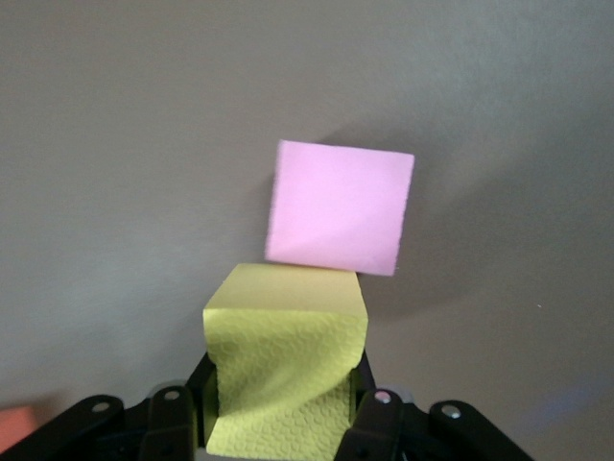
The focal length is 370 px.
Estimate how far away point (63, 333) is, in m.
0.266
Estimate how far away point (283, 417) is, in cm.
13.7
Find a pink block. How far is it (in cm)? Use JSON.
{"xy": [341, 206], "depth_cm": 18.1}
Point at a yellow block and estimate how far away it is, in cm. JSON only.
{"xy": [288, 327], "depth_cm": 12.9}
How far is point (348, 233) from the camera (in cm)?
18.2
